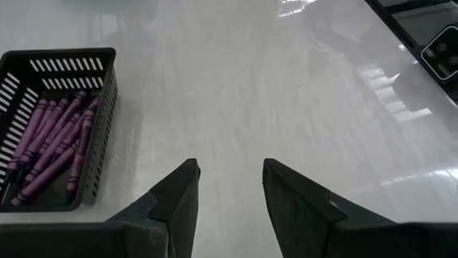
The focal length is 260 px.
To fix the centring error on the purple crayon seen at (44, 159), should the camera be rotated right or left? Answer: left
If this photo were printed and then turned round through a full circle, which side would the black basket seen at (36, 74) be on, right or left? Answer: left
